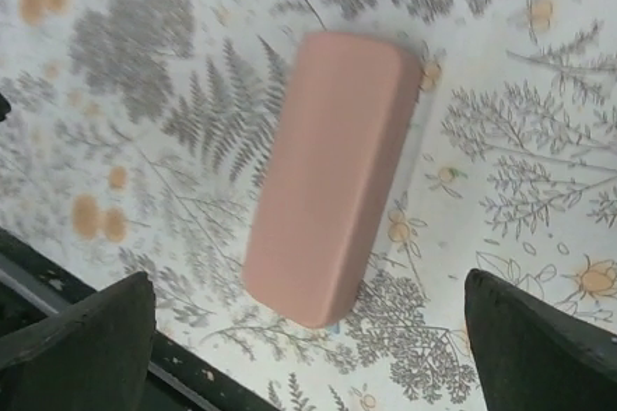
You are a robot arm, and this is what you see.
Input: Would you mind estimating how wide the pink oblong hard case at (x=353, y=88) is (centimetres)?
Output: About 7.2 cm, judging by the image.
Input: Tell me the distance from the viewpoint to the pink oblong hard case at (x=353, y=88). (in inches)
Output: It's about 11.4 in away.
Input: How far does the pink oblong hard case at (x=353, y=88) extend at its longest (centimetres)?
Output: I'd guess 16.2 cm.
